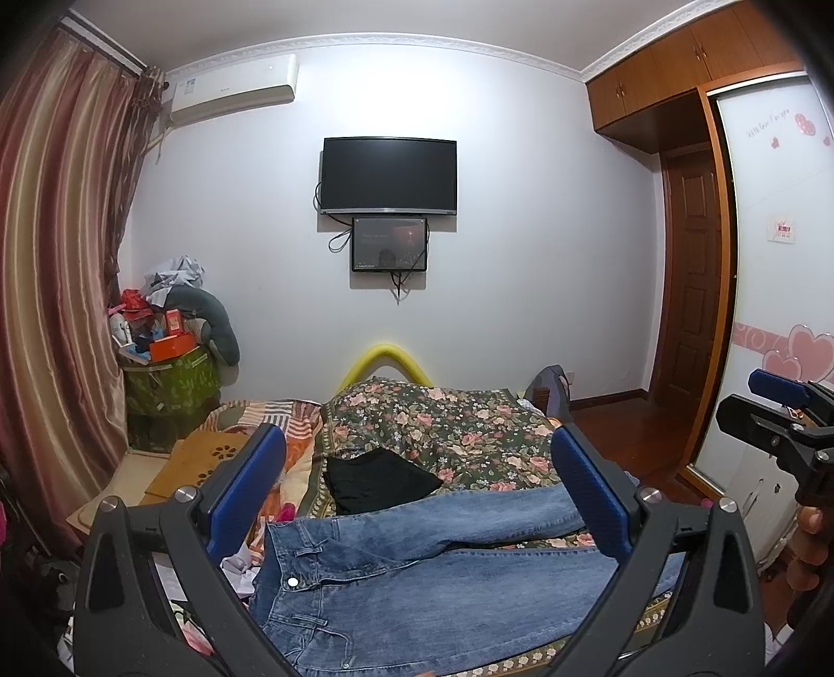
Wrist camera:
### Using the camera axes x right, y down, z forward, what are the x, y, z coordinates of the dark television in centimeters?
(-15.7, -85.4, 156.0)

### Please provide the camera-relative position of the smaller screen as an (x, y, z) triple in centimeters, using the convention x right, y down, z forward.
(-14.5, -48.4, 164.6)

